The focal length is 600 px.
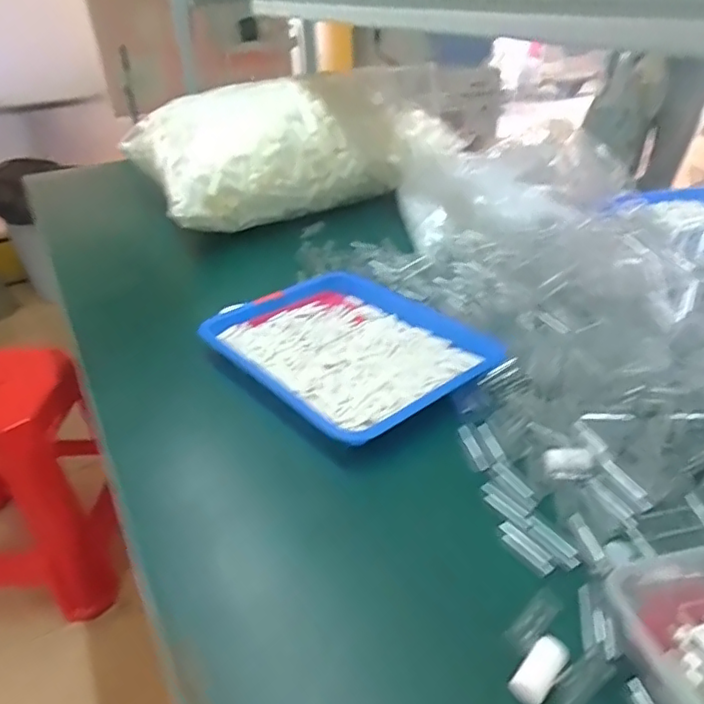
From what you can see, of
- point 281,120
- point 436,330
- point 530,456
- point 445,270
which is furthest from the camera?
point 281,120

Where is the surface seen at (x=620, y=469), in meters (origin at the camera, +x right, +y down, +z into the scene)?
(0.252, 0.110, 0.558)

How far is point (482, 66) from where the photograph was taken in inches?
97.71

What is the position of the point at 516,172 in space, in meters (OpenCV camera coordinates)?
(0.311, -0.339, 1.125)

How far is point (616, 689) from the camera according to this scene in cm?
39.5

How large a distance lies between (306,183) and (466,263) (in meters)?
0.380

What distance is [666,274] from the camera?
29.64 inches

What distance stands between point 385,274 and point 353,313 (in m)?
0.117

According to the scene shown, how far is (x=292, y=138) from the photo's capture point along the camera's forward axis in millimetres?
1129

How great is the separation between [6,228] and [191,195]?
181.7cm

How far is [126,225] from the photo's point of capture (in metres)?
1.692

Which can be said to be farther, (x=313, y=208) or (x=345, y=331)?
(x=313, y=208)

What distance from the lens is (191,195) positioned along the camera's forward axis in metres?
1.029

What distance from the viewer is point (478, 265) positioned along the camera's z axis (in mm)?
904

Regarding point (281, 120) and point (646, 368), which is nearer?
point (646, 368)

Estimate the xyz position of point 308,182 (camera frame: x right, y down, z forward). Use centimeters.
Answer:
(-8.2, -32.0, 112.4)

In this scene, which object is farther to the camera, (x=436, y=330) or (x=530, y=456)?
(x=436, y=330)

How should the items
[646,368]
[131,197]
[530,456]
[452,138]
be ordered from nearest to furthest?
[530,456]
[646,368]
[452,138]
[131,197]

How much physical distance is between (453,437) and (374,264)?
1.393 ft

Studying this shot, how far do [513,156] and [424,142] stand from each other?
0.186m

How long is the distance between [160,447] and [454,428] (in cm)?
40.1

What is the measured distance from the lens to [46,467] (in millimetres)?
1158

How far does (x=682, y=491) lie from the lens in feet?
1.757
